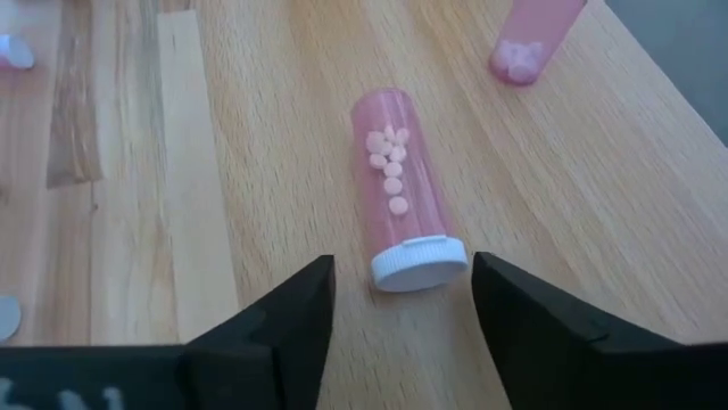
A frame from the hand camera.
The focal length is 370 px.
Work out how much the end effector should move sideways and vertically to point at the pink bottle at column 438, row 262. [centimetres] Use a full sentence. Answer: Getting the TCP in line with the pink bottle at column 438, row 262 takes 0.8 cm to the right and 0.8 cm up.
